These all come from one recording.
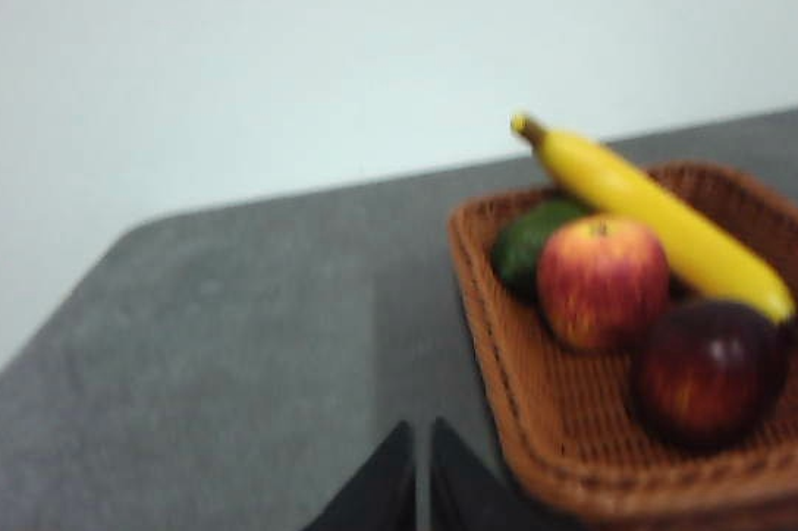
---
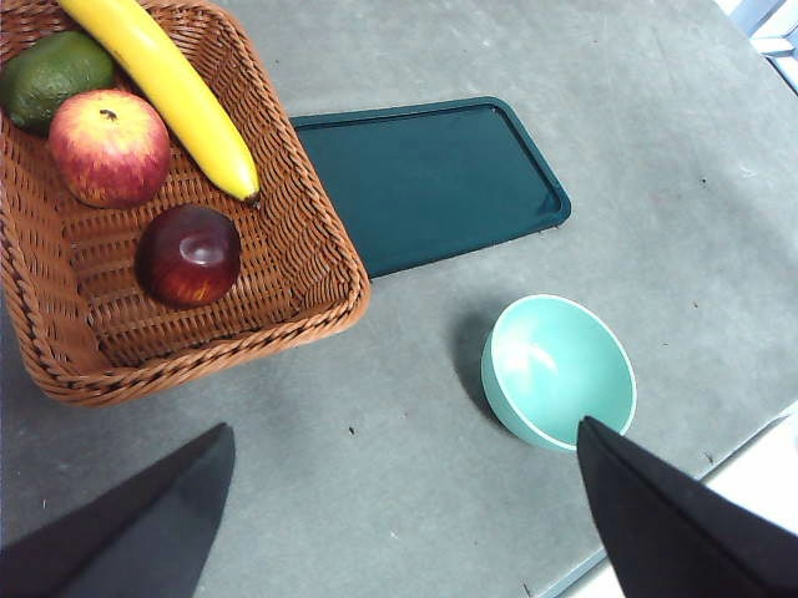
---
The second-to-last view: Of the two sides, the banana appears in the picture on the right.
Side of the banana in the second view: left.
